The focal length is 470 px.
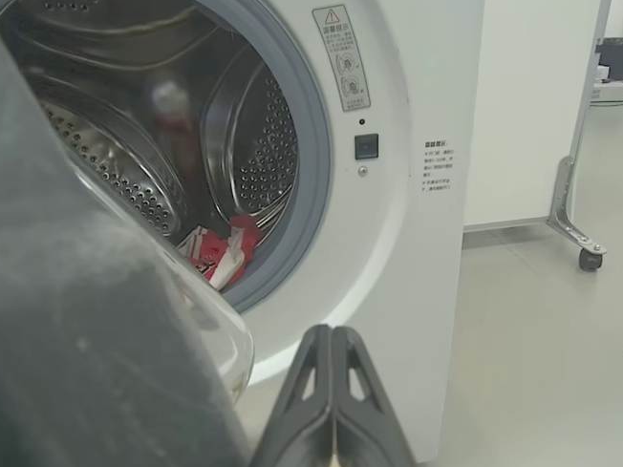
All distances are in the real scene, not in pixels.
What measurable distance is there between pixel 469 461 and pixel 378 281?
1.160 feet

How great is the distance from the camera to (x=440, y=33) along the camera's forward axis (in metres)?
0.37

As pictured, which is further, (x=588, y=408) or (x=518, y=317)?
(x=518, y=317)

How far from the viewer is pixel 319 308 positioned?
474mm

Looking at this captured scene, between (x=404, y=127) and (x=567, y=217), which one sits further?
(x=567, y=217)

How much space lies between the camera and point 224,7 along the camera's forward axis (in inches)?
13.45

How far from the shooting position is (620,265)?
3.507 ft

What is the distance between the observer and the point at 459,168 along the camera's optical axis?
0.42 m

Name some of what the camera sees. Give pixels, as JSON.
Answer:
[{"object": "clothes", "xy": [223, 247]}]

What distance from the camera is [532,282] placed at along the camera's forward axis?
1.03 metres

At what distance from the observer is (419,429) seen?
553mm

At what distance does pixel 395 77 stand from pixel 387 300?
207 mm

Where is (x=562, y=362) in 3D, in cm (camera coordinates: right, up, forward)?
(44.0, -22.6, 79.0)

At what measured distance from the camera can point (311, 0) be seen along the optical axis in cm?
35.5

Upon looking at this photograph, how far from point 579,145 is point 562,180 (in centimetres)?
8.6

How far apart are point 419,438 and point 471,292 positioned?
508mm

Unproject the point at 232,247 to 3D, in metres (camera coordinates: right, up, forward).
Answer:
(-0.082, -0.016, 0.490)

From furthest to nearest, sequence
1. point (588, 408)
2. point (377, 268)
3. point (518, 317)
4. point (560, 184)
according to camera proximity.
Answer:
1. point (560, 184)
2. point (518, 317)
3. point (588, 408)
4. point (377, 268)
